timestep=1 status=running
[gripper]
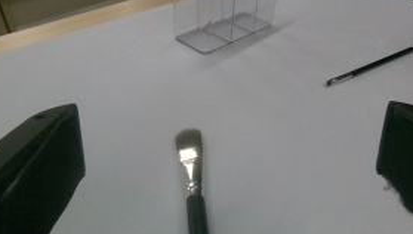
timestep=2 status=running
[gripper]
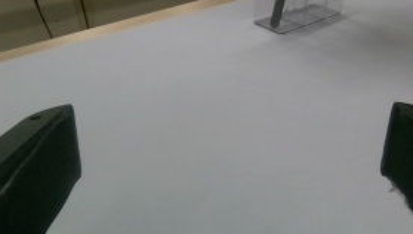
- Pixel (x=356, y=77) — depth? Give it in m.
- From the look of it, pixel (x=356, y=77) is 0.330 m from the camera.
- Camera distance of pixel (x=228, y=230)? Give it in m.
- The z-distance from the camera to pixel (x=228, y=230) is 0.200 m.
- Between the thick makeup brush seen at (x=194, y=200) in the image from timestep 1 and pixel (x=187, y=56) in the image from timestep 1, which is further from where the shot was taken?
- Of pixel (x=187, y=56) in the image from timestep 1 and the thick makeup brush seen at (x=194, y=200) in the image from timestep 1, the more remote from the camera is pixel (x=187, y=56) in the image from timestep 1.
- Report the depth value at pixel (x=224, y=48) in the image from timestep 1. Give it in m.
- Pixel (x=224, y=48) in the image from timestep 1 is at a depth of 0.371 m.
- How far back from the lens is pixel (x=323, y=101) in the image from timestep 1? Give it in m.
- Pixel (x=323, y=101) in the image from timestep 1 sits 0.300 m from the camera.
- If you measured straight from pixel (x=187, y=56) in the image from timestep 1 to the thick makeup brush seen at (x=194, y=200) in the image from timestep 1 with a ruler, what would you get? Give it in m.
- A string stretched from pixel (x=187, y=56) in the image from timestep 1 to the thick makeup brush seen at (x=194, y=200) in the image from timestep 1 would measure 0.191 m.
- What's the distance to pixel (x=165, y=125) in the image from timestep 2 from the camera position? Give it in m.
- Pixel (x=165, y=125) in the image from timestep 2 sits 0.281 m from the camera.
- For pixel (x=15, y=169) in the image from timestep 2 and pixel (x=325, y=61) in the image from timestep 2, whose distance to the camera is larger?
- Measured from the camera, the farther of pixel (x=15, y=169) in the image from timestep 2 and pixel (x=325, y=61) in the image from timestep 2 is pixel (x=325, y=61) in the image from timestep 2.
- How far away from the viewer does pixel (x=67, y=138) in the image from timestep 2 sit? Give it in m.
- Seen from the camera, pixel (x=67, y=138) in the image from timestep 2 lies at a depth of 0.086 m.
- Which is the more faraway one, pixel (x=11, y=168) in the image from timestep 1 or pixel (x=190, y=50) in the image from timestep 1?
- Comparing pixel (x=190, y=50) in the image from timestep 1 and pixel (x=11, y=168) in the image from timestep 1, the more distant object is pixel (x=190, y=50) in the image from timestep 1.
